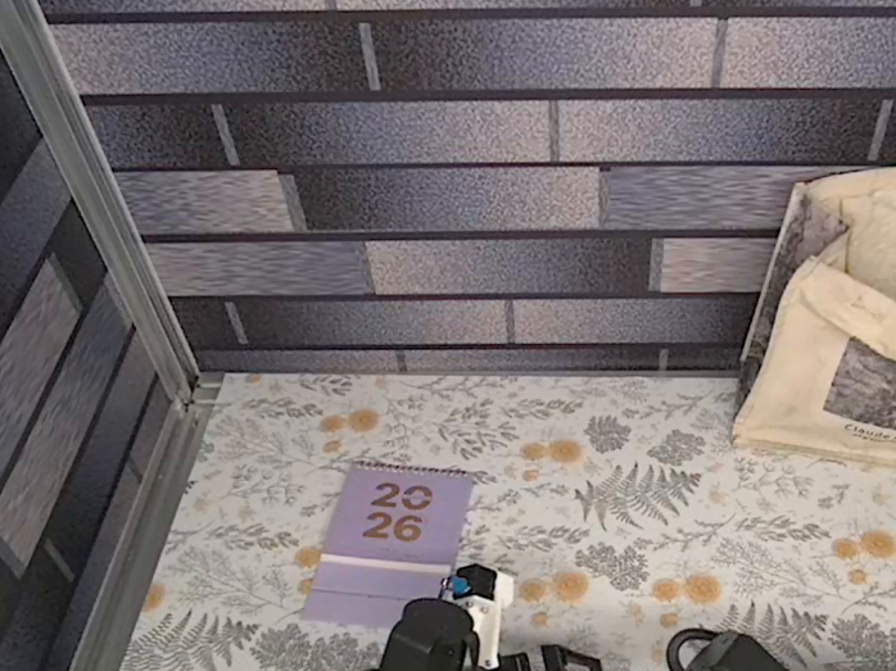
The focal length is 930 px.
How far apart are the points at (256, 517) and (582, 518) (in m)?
0.38
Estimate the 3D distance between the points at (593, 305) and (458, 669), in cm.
59.8
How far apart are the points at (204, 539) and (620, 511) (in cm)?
48.3
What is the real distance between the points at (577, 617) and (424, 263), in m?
0.47
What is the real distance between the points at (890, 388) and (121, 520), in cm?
93.2
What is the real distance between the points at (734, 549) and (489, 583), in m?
0.34
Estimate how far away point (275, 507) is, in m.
1.11
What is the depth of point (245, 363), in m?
1.26
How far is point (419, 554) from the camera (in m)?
1.06
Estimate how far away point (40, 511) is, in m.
0.95
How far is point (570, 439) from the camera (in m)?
1.18
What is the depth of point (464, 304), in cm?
119.2
